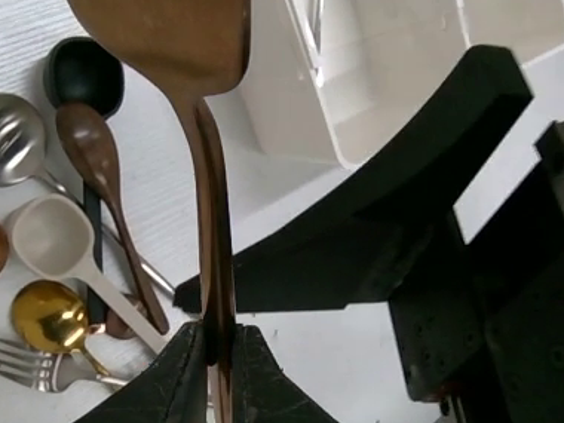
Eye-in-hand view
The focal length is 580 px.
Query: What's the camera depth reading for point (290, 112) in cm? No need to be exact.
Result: 38
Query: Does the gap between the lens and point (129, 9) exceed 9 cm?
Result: Yes.
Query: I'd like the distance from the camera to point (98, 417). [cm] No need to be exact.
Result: 8
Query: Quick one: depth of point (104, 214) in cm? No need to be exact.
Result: 36
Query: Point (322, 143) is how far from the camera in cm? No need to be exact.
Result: 37
